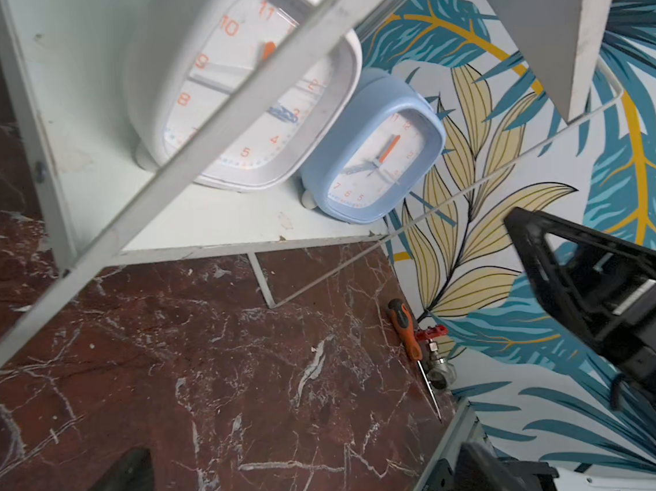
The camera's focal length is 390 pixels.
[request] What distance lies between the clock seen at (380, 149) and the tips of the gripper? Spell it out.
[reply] Twenty centimetres
